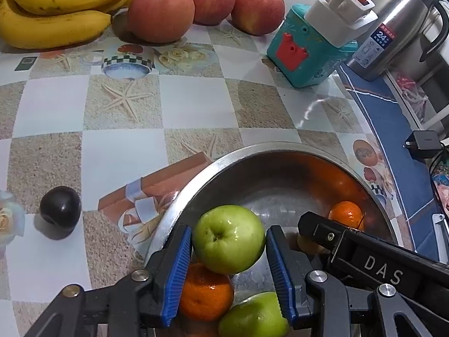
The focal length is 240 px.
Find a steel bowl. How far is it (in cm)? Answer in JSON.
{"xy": [199, 182], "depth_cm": 14.3}
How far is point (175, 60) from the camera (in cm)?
22.4
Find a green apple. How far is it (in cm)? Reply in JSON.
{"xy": [228, 238], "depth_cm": 10.9}
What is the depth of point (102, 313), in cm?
6.3
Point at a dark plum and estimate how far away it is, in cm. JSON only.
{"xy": [60, 207], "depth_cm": 11.6}
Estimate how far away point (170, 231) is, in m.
0.126
